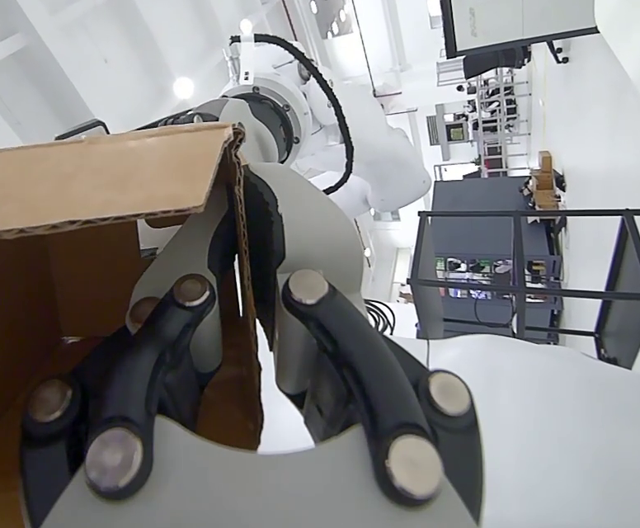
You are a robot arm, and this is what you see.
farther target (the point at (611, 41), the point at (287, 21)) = point at (287, 21)
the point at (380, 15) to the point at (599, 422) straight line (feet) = 26
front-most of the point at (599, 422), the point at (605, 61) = point at (599, 422)
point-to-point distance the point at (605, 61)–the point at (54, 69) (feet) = 17
